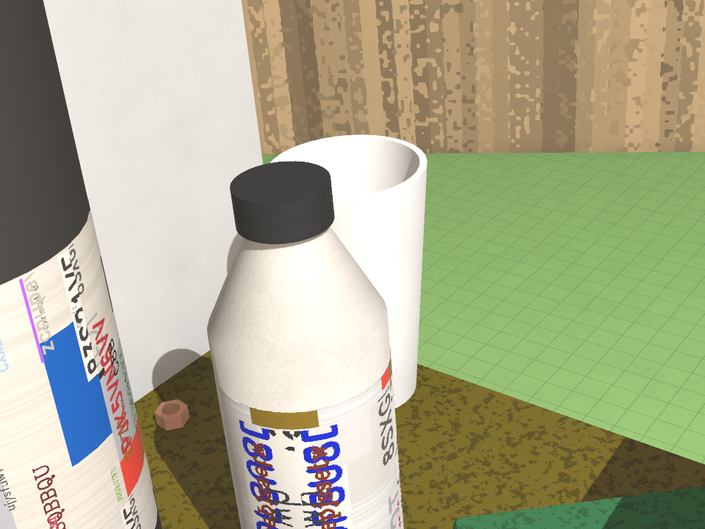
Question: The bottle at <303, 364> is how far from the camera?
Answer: Close to 30.4 cm.

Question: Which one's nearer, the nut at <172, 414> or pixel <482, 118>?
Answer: The nut at <172, 414> is nearer the lens.

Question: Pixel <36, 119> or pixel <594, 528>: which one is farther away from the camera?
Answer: Pixel <594, 528> is further.

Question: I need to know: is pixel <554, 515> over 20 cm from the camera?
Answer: Yep.

